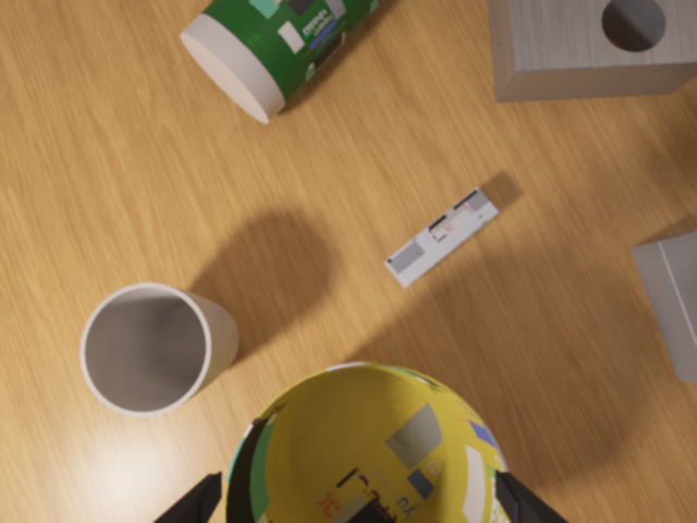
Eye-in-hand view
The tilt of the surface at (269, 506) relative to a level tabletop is 82 degrees.
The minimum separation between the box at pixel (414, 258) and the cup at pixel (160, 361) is 3.9 inches.
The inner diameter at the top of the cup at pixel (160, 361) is 2.3 inches.
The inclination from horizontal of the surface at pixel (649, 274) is 90 degrees.
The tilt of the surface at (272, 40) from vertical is 55 degrees.
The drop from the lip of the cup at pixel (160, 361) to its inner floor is 2.7 inches.
